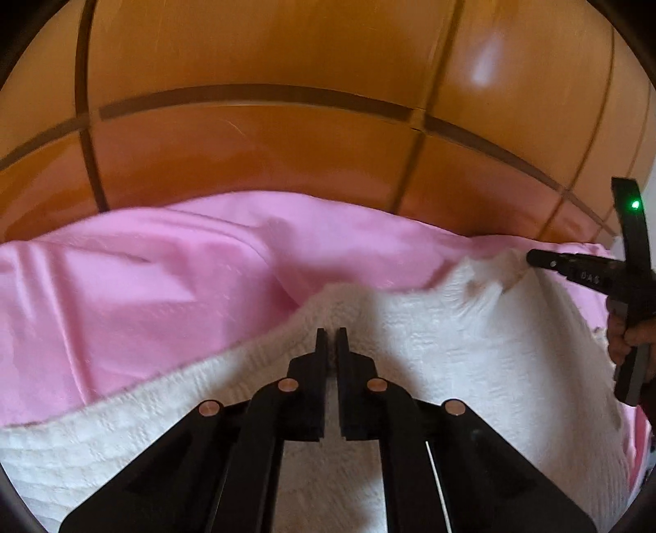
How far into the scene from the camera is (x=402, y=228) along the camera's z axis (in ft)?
1.01

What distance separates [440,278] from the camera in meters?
0.27

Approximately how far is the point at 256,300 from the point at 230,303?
0.02 m

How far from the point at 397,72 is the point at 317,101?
3.56 inches

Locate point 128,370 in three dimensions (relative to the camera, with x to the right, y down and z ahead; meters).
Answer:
(-0.148, 0.071, 0.136)

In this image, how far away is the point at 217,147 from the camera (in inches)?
9.12

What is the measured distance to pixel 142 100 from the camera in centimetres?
16.3

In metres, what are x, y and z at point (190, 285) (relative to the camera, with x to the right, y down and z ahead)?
(-0.117, 0.009, 0.197)

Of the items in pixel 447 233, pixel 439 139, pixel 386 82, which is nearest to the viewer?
pixel 386 82

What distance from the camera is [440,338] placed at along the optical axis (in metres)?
0.17

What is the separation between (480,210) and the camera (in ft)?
1.13

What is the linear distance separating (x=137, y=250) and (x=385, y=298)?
0.24m

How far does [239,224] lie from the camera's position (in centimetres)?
23.6

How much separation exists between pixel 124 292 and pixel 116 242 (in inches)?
2.90

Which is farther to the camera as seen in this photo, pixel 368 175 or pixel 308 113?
pixel 368 175

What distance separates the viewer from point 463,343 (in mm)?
173

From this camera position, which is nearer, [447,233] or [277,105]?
[277,105]

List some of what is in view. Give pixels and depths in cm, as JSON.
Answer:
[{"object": "pink sheet", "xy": [136, 295], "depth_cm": 17.7}, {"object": "small sweater", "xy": [471, 361], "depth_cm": 16.6}]
